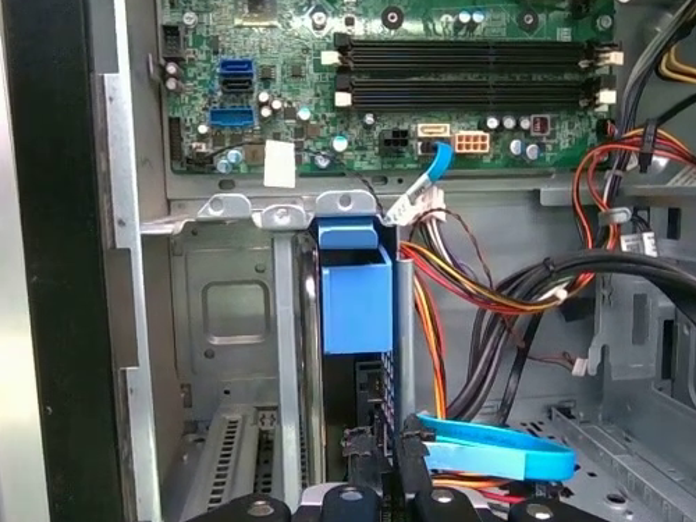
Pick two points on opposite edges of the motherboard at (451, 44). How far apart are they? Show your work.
Physical size ≈ 24.0 cm
Edge pixels: (162, 44), (613, 44)
Apparent size = 613 − 162 = 451 px
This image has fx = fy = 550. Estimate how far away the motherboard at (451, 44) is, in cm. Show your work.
Distance from the camera = focal length × physical size ÷ apparent size = 550 × 24.0 ÷ 451 = 29.3 cm
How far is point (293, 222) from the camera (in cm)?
15.9
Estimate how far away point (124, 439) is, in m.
0.15
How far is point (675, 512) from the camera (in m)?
0.23
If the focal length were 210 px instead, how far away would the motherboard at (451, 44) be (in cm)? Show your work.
Distance from the camera = focal length × physical size ÷ apparent size = 210 × 24.0 ÷ 451 = 11.2 cm
